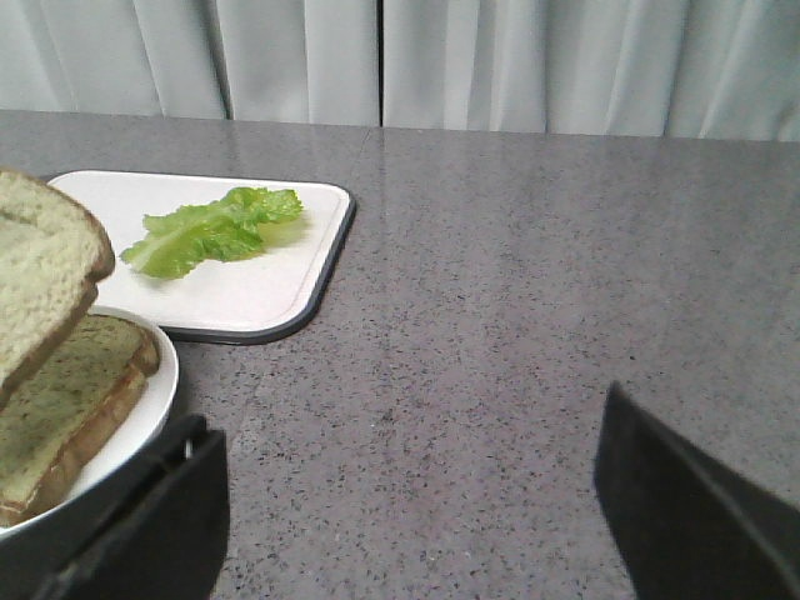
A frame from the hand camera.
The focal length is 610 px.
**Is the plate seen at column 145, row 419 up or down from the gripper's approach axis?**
down

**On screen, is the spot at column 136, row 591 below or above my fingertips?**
below

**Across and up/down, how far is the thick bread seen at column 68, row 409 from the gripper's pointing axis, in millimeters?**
182mm left, 110mm down

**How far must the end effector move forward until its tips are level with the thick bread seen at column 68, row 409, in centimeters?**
19.2cm

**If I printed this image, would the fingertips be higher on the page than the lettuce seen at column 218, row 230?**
no

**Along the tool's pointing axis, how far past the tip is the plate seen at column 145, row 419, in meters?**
0.199m

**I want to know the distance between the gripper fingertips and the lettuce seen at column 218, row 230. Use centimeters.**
42.0cm

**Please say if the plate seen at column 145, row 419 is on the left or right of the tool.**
left

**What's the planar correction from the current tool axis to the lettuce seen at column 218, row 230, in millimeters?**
151mm left, 63mm down

